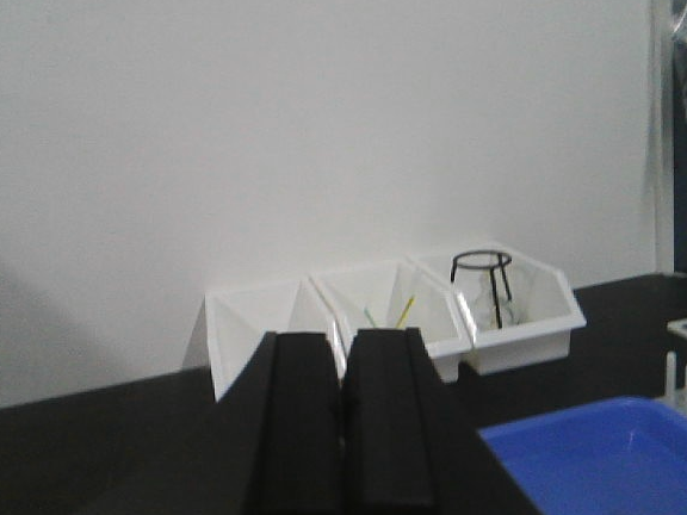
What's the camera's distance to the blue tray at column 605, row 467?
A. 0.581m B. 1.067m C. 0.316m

A.

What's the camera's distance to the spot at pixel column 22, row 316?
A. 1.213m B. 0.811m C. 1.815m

B.

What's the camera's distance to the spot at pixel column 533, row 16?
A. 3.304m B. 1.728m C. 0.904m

C.

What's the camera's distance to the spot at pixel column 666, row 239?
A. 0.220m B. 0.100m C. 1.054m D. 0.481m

C.

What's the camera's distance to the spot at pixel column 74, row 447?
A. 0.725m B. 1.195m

A.

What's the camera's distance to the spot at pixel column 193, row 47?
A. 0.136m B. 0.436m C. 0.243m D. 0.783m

D.

